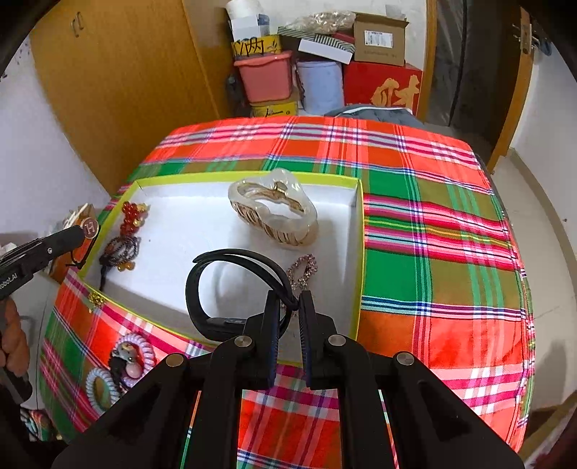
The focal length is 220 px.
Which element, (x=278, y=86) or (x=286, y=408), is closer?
(x=286, y=408)

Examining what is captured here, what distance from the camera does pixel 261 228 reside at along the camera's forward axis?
195 mm

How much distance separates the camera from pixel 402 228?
184mm

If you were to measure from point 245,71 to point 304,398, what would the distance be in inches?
37.50

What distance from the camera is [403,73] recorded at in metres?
0.69

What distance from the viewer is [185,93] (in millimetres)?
539

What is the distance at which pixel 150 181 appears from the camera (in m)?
0.24

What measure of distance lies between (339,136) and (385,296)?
0.22 m

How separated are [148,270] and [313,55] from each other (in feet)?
3.03

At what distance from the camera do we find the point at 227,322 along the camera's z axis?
119 mm

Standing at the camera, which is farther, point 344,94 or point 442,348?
point 344,94

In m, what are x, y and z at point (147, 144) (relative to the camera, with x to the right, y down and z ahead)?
(-0.553, -0.385, 0.689)

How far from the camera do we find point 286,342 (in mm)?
143

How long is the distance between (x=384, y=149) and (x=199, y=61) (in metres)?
0.60

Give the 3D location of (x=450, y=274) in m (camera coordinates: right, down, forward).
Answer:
(0.139, 0.027, 0.150)

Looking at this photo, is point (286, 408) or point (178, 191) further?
point (178, 191)

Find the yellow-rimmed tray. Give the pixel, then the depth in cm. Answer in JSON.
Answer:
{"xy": [360, 252], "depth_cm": 14.6}

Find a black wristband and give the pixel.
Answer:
(202, 288)

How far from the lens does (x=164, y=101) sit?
1.787ft
